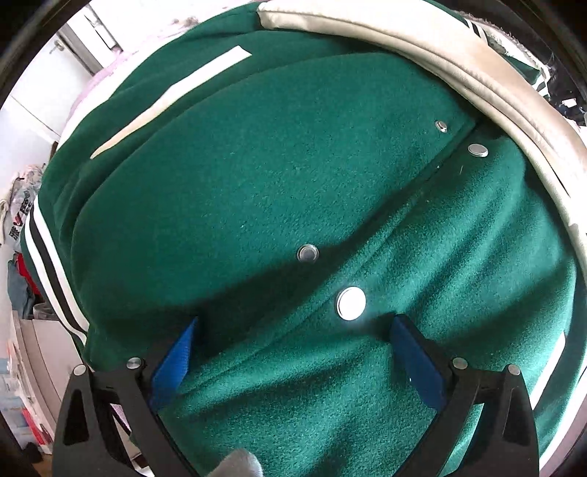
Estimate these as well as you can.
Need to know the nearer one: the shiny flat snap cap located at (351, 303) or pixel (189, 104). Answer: shiny flat snap cap located at (351, 303)
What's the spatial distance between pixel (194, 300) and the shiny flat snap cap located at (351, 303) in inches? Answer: 3
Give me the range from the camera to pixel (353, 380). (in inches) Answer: 3
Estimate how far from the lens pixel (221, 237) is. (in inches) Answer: 4
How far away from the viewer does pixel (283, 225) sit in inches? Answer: 4
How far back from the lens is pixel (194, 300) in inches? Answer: 4
